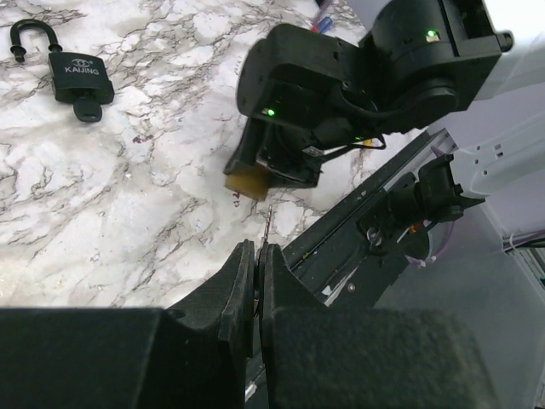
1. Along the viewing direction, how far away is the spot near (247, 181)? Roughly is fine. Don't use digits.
Four hundred twenty-seven millimetres
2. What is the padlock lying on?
The padlock is on a marble-patterned surface.
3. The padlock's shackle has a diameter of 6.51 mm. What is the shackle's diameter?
The shackle's diameter is 6.51 mm.
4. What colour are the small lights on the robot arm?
The small lights are green.
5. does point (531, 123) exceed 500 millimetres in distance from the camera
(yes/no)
No
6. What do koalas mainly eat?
Eucalyptus leaves
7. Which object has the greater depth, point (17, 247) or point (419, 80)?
Point (17, 247)
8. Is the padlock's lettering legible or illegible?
Legible
